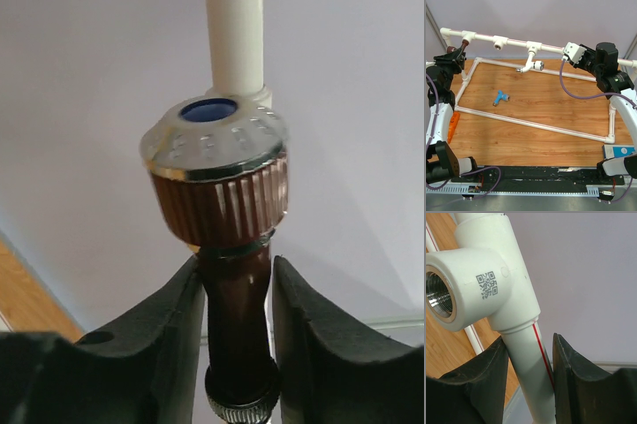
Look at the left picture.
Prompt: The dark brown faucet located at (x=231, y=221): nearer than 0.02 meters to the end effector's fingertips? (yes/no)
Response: no

